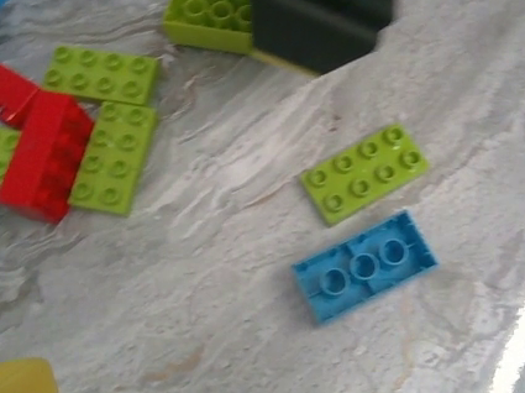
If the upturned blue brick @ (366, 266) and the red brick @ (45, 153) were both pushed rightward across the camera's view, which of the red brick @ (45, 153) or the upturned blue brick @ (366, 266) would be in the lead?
the upturned blue brick

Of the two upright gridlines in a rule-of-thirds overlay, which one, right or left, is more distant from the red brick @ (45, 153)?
right

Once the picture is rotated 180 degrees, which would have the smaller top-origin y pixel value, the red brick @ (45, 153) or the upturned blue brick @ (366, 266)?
the upturned blue brick

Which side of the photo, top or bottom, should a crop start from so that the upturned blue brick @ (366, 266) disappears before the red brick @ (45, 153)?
bottom

